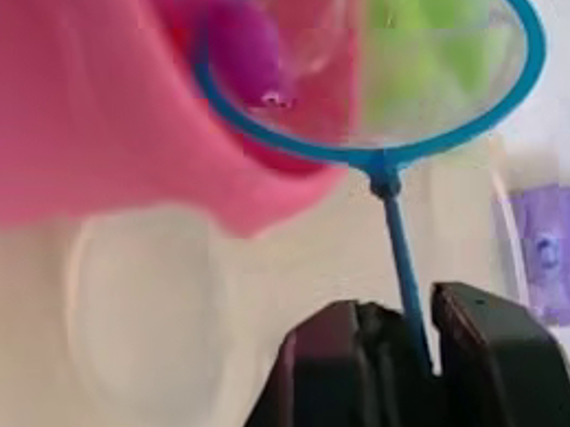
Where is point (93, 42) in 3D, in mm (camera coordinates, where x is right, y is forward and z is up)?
(-33, 153, 29)

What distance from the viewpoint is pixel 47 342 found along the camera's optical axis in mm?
252

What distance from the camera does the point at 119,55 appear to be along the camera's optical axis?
0.153 m

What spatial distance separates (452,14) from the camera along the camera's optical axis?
190 millimetres

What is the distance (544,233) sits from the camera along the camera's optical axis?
0.751 m

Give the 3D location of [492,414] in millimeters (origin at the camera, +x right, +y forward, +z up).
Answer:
(16, 66, -16)

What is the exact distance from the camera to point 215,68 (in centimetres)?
17.4

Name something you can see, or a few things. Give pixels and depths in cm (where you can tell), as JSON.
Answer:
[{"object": "pink fish", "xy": [240, 44], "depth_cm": 17.7}, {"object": "net", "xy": [369, 49]}]

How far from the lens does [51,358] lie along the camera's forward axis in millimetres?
252

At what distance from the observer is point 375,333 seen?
3.22 inches

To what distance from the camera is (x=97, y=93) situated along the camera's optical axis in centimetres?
16.0
